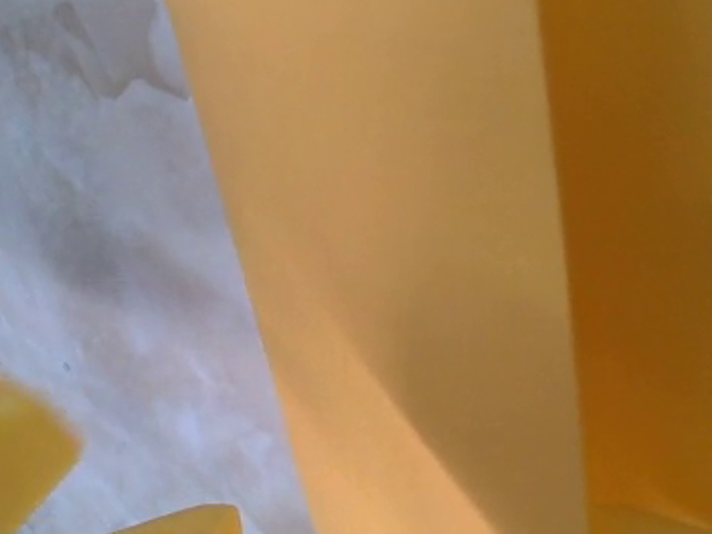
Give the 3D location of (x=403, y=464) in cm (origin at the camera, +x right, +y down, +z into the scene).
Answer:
(0.8, 3.1, 12.5)

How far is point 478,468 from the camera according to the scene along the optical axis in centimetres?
11.1

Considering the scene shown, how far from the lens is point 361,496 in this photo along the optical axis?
14.3 cm

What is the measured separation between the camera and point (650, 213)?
3.22 inches

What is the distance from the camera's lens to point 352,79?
0.101m

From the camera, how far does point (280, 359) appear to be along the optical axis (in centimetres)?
15.1

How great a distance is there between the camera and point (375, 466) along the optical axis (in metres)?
0.133

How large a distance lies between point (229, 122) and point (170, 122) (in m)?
0.023

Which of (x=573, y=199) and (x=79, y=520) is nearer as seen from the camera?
(x=573, y=199)

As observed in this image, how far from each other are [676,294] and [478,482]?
43 mm

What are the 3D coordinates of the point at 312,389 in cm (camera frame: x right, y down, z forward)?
(-0.8, 2.2, 14.3)

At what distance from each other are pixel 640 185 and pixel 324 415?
0.260 ft

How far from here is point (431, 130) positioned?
0.309ft

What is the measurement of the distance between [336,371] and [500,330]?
4.1 cm

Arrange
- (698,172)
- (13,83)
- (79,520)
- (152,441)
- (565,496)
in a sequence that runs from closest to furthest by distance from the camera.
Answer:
(698,172)
(565,496)
(13,83)
(152,441)
(79,520)

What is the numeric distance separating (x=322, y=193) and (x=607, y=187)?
45 millimetres

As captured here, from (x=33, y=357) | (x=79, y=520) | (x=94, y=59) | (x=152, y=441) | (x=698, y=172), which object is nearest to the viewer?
(x=698, y=172)

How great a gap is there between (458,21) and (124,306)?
0.441ft

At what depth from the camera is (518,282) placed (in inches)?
3.70

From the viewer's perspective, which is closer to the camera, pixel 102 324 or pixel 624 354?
pixel 624 354

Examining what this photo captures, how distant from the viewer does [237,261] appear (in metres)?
0.151

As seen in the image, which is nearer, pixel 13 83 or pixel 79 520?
pixel 13 83

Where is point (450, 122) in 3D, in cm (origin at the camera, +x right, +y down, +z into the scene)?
(1.1, -1.7, 9.2)
